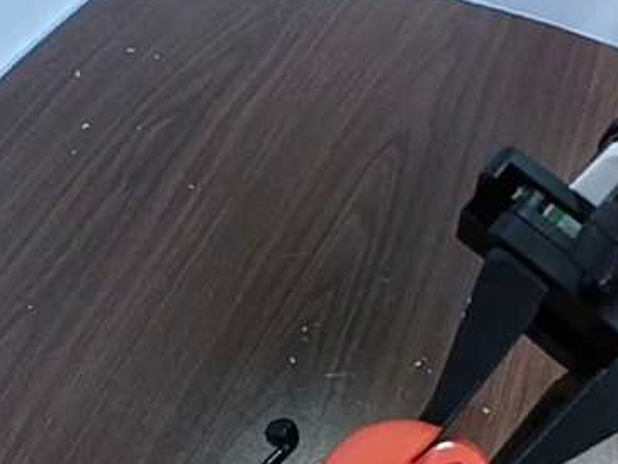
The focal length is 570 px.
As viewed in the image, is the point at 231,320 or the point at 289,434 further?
the point at 231,320

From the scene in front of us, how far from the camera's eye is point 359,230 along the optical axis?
1.295ft

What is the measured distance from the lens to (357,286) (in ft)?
1.205

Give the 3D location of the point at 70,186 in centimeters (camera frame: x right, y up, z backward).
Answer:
(-19.4, 3.9, -43.7)

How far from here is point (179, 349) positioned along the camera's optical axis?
34.6 centimetres

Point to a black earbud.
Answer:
(280, 439)

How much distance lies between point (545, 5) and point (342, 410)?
20.10 inches

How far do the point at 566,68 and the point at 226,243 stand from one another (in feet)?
1.199

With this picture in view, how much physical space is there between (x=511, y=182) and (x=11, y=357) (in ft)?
1.104

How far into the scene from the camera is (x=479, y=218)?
0.564ft

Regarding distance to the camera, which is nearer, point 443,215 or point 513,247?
point 513,247

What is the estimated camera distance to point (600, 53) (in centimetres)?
52.3

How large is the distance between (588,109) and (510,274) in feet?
1.293

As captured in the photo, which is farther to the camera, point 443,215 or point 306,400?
point 443,215

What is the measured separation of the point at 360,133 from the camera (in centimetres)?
45.3

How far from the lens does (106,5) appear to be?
2.012ft

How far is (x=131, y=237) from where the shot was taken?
1.318 feet

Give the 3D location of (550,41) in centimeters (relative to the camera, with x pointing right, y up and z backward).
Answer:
(24.5, 20.0, -53.2)
